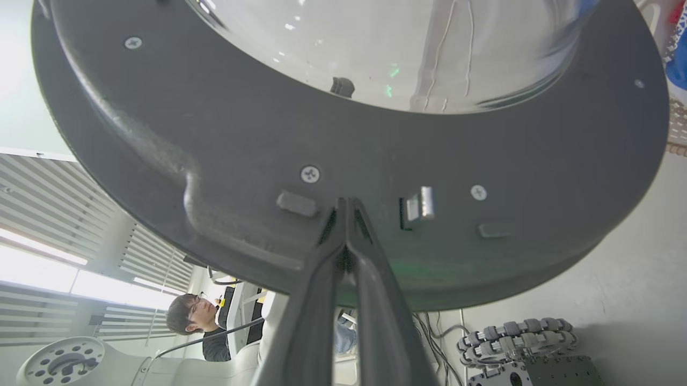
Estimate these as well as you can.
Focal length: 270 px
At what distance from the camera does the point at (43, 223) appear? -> 180.0 centimeters.
